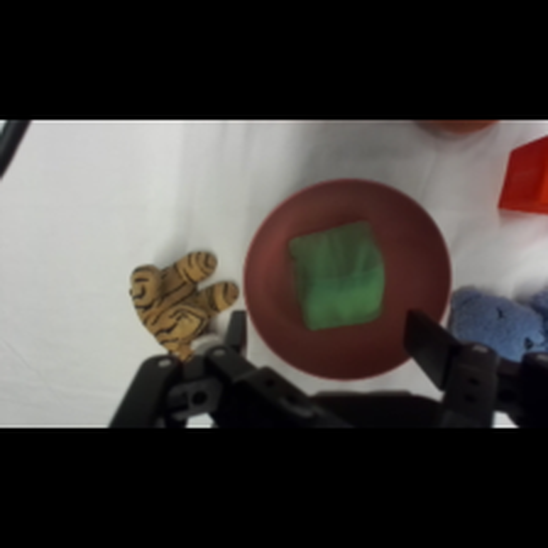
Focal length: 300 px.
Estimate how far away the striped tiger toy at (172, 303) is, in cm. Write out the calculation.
Physical span: about 9.6 cm
Opposite edges: (148, 328), (217, 259)
Span in pixels = sqrt((217 - 148)^2 + (328 - 259)^2) = 98 px
Depth = focal length * physical span / span in pixels = 300 * 9.6 / 98 = 29.4 cm
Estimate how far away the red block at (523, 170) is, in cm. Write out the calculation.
Physical span: about 6.1 cm
Opposite edges: (523, 145), (523, 211)
Span in pixels = 211 - 145 = 66 px
Depth = focal length * physical span / span in pixels = 300 * 6.1 / 66 = 27.7 cm
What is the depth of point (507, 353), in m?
0.259
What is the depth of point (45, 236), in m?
0.327
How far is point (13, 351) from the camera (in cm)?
34.9
